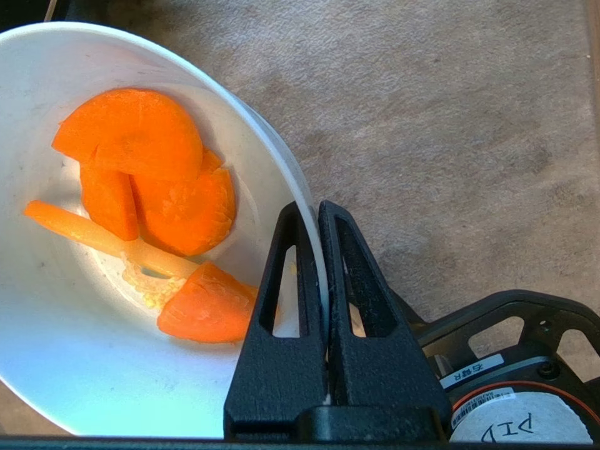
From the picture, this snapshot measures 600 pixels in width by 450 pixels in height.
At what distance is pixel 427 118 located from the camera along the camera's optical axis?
0.705 meters

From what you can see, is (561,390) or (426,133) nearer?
(561,390)

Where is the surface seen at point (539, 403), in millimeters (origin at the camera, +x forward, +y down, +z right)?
(211, 92, 124)

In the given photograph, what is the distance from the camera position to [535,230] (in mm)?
743

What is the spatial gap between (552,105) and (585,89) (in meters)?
0.054

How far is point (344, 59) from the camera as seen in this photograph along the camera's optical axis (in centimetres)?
69.3

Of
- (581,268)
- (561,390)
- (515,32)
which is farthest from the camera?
(581,268)

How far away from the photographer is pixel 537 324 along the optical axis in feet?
0.788

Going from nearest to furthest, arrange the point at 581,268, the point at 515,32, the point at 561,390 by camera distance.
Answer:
the point at 561,390 → the point at 515,32 → the point at 581,268

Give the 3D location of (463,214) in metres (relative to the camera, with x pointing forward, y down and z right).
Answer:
(0.747, -0.019, 0.299)

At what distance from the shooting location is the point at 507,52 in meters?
0.665

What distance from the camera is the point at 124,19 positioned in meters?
0.715

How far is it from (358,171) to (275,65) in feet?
0.786

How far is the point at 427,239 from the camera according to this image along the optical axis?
2.516ft

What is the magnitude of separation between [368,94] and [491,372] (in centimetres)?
56.7

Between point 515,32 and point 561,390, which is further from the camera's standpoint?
point 515,32

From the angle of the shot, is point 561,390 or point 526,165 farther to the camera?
point 526,165

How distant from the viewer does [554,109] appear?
68.2 centimetres

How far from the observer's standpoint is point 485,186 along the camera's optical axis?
72.9cm

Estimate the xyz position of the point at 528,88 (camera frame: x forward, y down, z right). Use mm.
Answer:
(677, -226, 378)

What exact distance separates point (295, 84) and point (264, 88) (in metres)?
0.057

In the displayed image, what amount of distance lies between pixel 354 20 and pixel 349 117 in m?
0.156

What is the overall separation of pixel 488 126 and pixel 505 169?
83 millimetres
